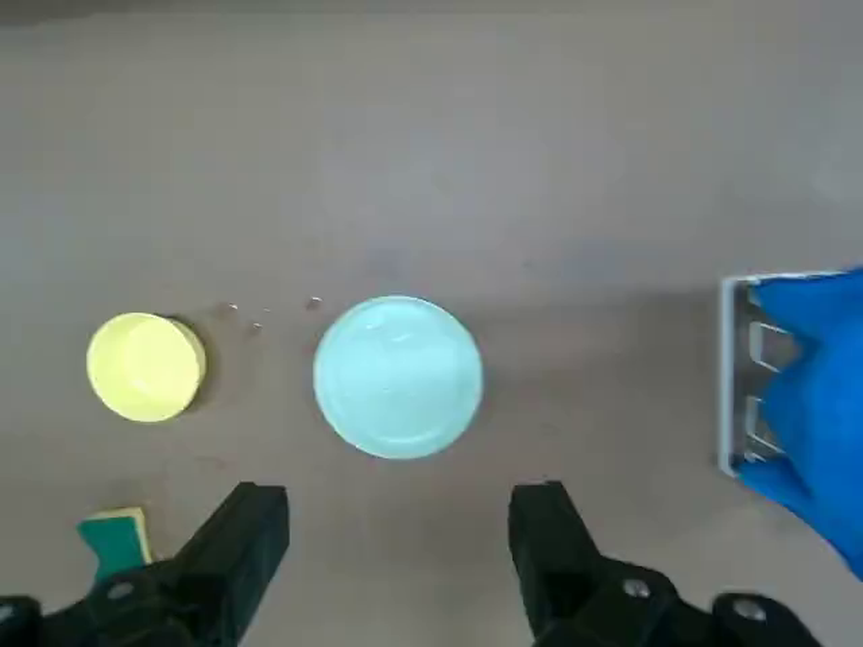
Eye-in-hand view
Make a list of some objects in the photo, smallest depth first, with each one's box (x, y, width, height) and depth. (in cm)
1. blue cloth: [740, 270, 123, 310], 42.9 cm
2. light blue plate: [314, 295, 169, 165], 58.9 cm
3. yellow cup: [86, 313, 120, 109], 58.9 cm

